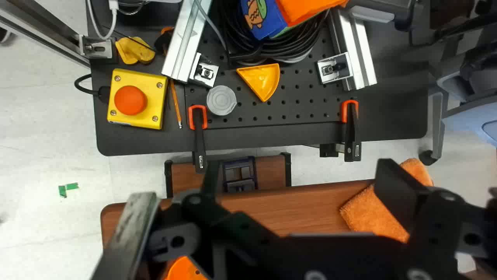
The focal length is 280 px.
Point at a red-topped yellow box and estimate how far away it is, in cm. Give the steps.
Location: (139, 97)
Endpoints: (133, 126), (141, 72)
Span in the image = sqrt((141 - 133)^2 + (126 - 72)^2) = 55 px
Actual span ≈ 7.5 cm
Distance from the camera = focal length * actual span / span in the image = 280 * 7.5 / 55 = 38.2 cm
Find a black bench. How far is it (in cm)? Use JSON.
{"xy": [271, 136], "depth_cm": 50.0}
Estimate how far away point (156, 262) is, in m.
0.090
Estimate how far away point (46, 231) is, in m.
1.093
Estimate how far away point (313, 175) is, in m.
1.328
